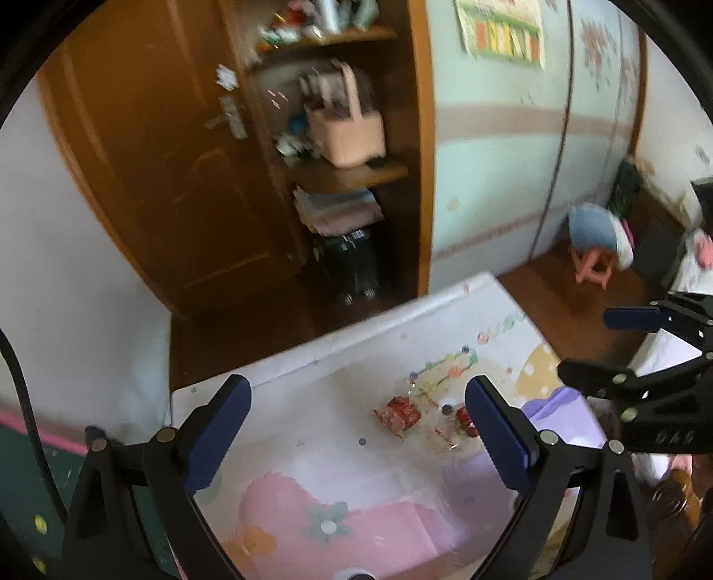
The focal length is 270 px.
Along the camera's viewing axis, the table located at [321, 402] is 398 millimeters out.
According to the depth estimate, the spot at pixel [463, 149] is 670 millimeters from the camera.
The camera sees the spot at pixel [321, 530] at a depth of 277 millimeters.
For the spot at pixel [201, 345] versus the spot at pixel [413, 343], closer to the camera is the spot at pixel [413, 343].
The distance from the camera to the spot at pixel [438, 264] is 1033 millimeters.
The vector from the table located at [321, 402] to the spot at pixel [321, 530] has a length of 200 millimeters.
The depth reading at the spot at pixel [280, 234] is 1315 millimeters.
